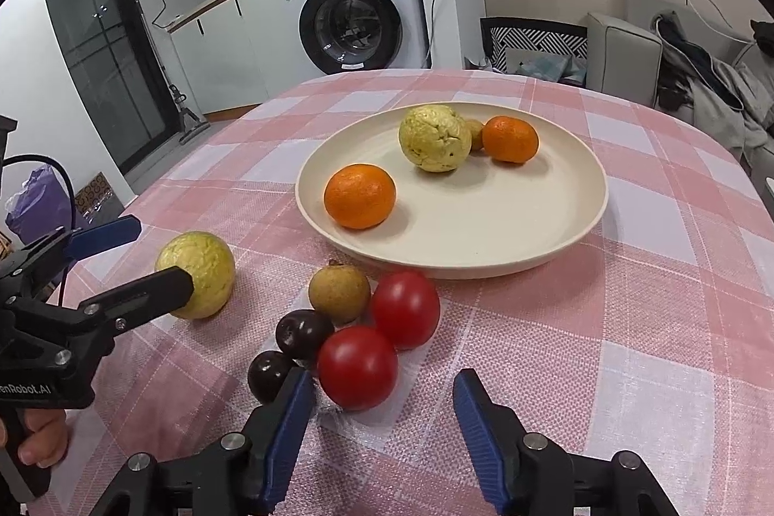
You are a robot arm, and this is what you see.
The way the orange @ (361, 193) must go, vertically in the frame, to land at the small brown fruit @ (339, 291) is down.
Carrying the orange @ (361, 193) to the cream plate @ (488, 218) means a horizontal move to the right in the frame.
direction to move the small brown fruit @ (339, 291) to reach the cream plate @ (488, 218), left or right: right
